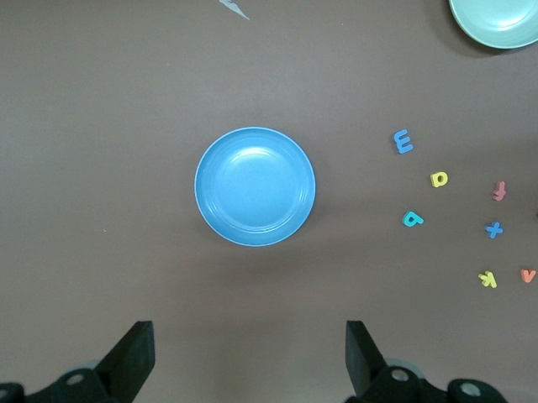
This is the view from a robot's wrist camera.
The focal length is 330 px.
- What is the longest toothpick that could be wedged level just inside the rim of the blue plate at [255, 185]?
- 18.6cm
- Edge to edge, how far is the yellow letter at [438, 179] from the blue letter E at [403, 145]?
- 5.7cm
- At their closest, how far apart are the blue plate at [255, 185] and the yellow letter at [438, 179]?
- 20.3cm
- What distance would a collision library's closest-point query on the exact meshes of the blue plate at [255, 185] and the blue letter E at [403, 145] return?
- 14.7cm
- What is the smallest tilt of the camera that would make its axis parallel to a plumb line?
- 10 deg
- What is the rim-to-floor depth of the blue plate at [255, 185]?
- 1.9cm
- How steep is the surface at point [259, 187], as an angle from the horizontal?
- 0 deg
